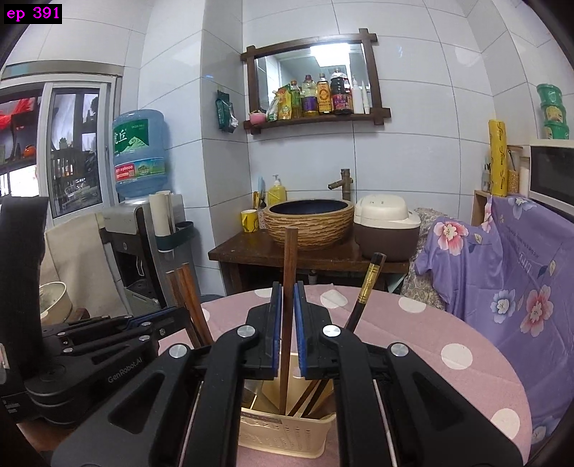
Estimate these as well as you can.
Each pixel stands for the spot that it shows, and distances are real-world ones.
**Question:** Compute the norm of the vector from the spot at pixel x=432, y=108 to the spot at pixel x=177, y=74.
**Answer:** 128.5 centimeters

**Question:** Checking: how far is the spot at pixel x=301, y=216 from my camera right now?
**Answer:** 77.1 centimeters

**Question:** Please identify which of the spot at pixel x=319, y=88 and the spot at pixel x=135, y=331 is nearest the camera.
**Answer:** the spot at pixel x=135, y=331

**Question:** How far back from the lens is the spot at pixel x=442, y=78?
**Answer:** 72.8 centimeters

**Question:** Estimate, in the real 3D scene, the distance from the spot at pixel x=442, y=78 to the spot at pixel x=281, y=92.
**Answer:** 89.5 centimeters

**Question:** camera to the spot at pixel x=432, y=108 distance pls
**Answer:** 81.8 centimeters

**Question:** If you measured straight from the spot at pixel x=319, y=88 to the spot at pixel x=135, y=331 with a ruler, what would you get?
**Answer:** 113.3 centimeters

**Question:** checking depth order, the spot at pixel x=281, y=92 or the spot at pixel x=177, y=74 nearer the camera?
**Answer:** the spot at pixel x=177, y=74

